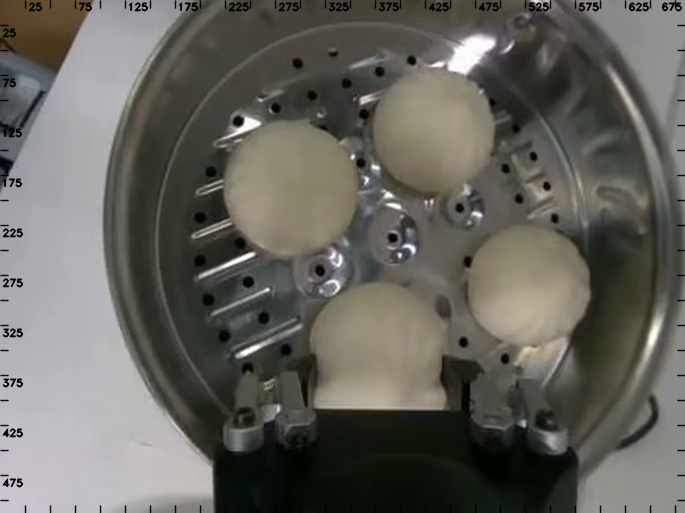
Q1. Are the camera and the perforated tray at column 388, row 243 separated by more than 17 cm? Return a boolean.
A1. True

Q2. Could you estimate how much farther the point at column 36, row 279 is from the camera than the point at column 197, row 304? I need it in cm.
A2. 12 cm

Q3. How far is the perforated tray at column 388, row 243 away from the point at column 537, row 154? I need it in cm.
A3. 13 cm

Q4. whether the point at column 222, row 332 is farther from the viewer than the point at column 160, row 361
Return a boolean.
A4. True

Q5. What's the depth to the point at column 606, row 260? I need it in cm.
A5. 28 cm

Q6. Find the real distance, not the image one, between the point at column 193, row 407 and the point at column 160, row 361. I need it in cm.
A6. 3 cm

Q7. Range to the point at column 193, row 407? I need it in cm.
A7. 22 cm

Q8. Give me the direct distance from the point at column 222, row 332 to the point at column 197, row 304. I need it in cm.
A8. 2 cm

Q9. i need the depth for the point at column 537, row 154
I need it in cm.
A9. 31 cm

